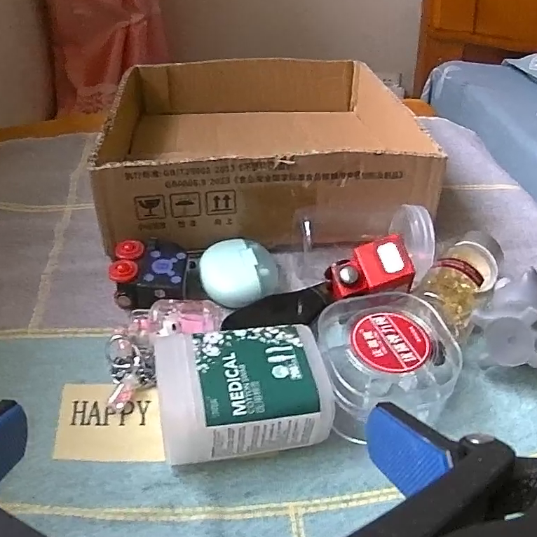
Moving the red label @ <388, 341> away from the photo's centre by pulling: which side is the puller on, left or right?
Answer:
right
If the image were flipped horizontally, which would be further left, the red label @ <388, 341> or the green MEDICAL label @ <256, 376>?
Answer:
the red label
